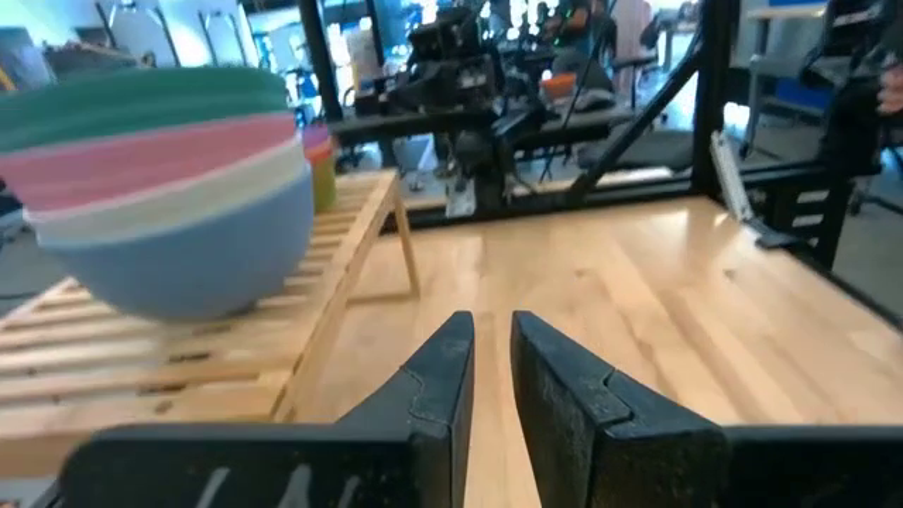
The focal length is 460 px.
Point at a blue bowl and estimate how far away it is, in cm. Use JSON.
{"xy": [192, 273], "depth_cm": 22.7}
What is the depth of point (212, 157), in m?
0.214
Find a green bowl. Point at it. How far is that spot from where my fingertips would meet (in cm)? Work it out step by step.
Where the fingertips would meet: at (497, 338), depth ≈ 11.0 cm
Green bowl: at (130, 100), depth ≈ 19.0 cm
Forward = object depth - fingertip depth = 19.0 - 11.0 = 8.0 cm
Right of the fingertips ≈ -14.7 cm
Down from the fingertips ≈ -8.5 cm
Distance = sqrt(forward^2 + right^2 + down^2) = sqrt(8.0^2 + (-14.7)^2 + (-8.5)^2) = 18.8 cm
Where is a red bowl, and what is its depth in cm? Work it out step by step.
Pixel: (79, 174)
Opposite edges: (145, 133), (153, 187)
Apparent size = sqrt((153 - 145)^2 + (187 - 133)^2) = 55 px
Actual size ≈ 2.3 cm
Distance from the camera = focal length * actual size / apparent size = 460 * 2.3 / 55 = 19.2 cm
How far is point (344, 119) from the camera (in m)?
1.203
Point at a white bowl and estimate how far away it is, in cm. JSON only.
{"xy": [186, 202], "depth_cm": 21.2}
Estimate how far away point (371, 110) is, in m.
1.183
